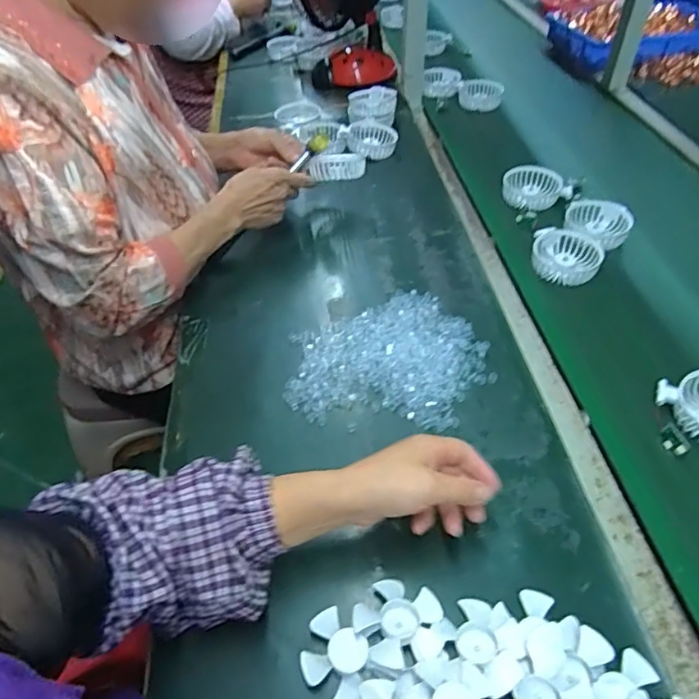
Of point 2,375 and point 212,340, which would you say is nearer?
point 212,340

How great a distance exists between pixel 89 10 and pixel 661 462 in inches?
33.99

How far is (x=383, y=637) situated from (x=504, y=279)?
496 millimetres

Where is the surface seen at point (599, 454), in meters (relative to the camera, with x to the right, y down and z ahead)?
(0.254, 0.107, 0.541)

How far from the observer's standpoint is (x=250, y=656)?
42.3 cm

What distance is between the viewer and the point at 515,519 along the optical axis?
0.493 meters

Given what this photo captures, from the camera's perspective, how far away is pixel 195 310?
737mm

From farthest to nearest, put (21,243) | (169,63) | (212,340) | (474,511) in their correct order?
(169,63) → (212,340) → (21,243) → (474,511)

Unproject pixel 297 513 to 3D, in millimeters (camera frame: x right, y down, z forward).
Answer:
(-40, 126, 410)

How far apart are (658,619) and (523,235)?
547 millimetres

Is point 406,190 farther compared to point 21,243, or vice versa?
point 406,190

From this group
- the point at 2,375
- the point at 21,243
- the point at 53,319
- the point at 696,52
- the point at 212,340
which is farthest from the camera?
the point at 2,375

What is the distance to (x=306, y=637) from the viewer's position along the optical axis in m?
0.427

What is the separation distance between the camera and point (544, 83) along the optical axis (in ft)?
4.264

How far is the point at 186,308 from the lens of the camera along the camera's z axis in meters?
0.751

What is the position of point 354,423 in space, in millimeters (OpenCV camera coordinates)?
(5, 81, 578)

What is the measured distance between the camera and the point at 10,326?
189.0cm

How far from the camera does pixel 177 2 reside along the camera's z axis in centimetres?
64.2

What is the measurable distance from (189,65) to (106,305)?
1.151 metres

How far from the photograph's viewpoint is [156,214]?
68.3 centimetres

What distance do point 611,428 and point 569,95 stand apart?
2.889ft

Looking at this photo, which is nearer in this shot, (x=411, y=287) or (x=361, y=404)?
(x=361, y=404)

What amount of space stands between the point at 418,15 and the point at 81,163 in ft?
2.685
